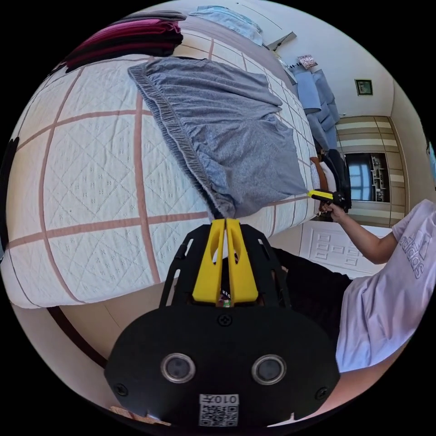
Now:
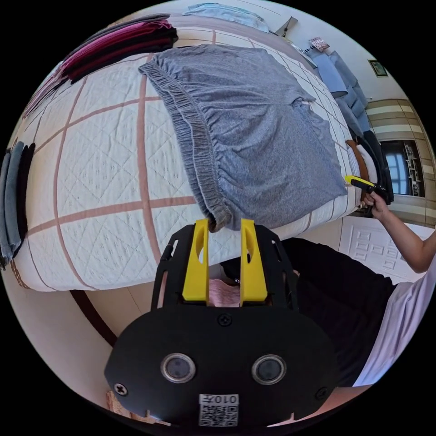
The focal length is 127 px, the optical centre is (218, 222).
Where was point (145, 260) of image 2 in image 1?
[141, 270]
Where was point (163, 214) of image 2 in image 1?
[159, 229]
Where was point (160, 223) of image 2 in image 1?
[156, 237]
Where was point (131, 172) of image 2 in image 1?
[129, 189]
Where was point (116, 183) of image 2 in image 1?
[114, 199]
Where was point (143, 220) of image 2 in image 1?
[141, 236]
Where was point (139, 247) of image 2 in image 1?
[137, 259]
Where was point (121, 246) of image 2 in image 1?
[119, 259]
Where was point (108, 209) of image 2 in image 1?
[105, 224]
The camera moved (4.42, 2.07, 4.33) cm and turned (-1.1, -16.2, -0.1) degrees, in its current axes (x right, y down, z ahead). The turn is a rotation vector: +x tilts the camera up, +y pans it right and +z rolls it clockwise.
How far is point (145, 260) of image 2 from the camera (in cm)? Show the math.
Match in image 1: (141, 270)
Lens distortion: too large to triangulate
Depth by eye: about 19.0 cm
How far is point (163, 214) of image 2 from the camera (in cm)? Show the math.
Match in image 1: (159, 229)
Lens distortion: small
With the camera's turn undone = (159, 229) rotated by (1.1, 16.2, 0.1) degrees = (199, 226)
Shift in x = 199 - 163 = 36 px
Pixels from centre = 199 - 218 = -19 px
Depth = (focal length * move right - pixels from centre * move ahead) / shift = (127 * 4.42 - (-19) * 4.33) / 36 = (561.34 - (-82.27)) / 36 = 643.61 / 36 = 17.9 cm
